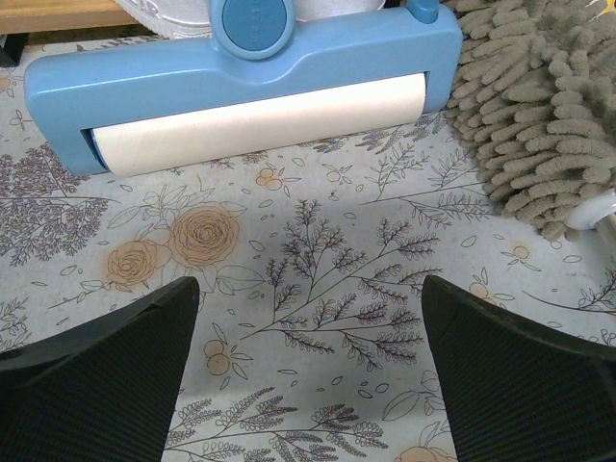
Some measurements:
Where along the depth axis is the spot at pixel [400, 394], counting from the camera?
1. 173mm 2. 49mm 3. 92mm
1. 173mm
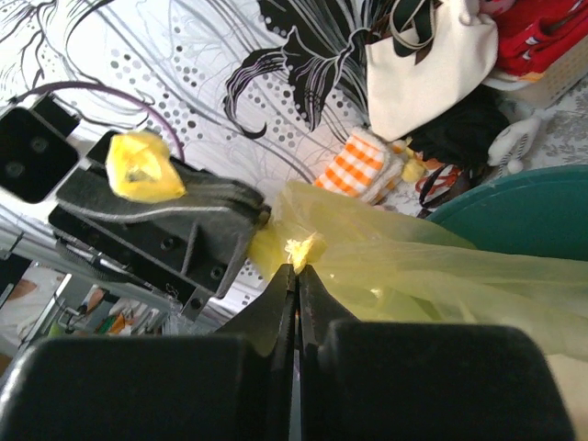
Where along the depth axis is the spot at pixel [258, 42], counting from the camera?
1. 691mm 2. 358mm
1. 691mm
